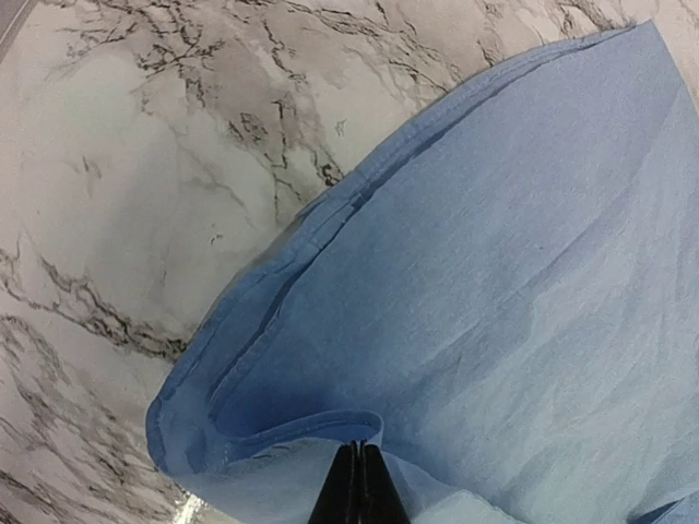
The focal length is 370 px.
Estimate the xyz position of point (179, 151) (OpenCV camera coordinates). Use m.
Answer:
(-0.071, -0.047, 0.131)

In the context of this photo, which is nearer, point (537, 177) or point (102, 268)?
point (102, 268)

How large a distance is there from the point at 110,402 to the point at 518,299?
0.20 metres

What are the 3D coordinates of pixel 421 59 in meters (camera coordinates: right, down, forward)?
(0.028, -0.091, 0.141)

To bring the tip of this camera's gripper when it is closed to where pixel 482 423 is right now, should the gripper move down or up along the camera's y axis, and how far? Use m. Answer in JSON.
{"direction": "down", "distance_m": 0.028}

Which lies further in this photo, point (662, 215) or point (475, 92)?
point (662, 215)

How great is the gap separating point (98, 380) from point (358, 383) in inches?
4.90

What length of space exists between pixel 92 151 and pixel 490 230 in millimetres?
179

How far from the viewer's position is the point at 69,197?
4.89 inches

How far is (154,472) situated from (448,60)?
247 millimetres

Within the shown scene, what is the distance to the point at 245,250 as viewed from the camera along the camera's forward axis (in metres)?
0.14

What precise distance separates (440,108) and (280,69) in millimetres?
69

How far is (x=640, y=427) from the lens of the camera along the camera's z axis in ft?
0.68

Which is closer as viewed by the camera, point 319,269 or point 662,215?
point 319,269

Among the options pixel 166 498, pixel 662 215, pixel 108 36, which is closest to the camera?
pixel 108 36

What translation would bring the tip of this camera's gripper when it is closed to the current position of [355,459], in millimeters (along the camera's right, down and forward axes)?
(-1, -7, -11)

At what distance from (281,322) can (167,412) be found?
0.07 metres

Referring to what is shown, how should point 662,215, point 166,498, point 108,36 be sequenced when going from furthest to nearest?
point 662,215 → point 166,498 → point 108,36

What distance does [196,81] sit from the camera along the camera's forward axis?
127mm

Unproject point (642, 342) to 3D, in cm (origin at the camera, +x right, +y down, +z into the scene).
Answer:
(18.9, 4.8, 19.0)

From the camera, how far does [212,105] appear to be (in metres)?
0.13

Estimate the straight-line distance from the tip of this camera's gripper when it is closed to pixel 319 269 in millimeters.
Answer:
78

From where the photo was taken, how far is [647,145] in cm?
16.7

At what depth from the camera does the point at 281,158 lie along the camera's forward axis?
0.14 m

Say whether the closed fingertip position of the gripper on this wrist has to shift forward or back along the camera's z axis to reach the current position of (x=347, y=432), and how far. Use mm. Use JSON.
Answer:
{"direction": "forward", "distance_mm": 63}

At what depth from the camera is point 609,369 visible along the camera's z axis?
0.611 feet

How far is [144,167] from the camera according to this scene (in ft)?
0.42
